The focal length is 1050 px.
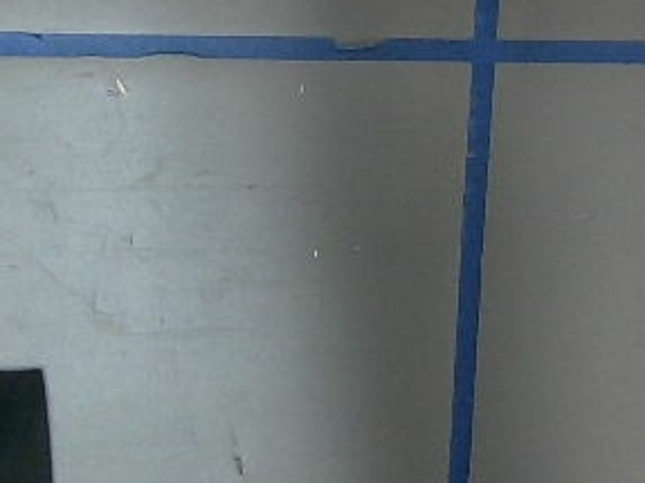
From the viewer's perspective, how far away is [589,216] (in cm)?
46.7

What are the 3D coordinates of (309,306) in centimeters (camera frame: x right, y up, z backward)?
(-0.6, -2.8, -47.1)

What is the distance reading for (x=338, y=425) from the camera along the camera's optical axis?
0.49 meters

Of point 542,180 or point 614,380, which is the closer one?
point 542,180

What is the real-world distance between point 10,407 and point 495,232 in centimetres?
35.4

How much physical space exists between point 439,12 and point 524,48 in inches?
1.57

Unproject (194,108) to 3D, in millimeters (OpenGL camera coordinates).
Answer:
(-54, 56, -440)

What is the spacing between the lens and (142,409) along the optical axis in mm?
482

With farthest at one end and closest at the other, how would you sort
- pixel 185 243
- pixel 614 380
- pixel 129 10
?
1. pixel 614 380
2. pixel 185 243
3. pixel 129 10

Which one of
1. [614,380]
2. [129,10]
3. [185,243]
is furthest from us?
[614,380]

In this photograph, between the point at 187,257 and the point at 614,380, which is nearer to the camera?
the point at 187,257

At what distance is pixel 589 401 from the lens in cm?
49.5

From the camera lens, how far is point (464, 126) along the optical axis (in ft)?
1.48

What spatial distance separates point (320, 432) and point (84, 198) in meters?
0.15

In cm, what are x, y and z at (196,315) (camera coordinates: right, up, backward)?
(-5.6, -3.2, -46.9)

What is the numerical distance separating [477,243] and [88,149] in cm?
17.4

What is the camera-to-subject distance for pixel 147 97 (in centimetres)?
43.7

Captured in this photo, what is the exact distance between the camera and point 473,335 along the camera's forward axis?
0.48 m

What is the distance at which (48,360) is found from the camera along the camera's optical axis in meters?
0.47

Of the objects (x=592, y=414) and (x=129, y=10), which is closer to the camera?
(x=129, y=10)

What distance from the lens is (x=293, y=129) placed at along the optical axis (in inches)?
17.53

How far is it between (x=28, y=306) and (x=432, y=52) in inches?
8.16
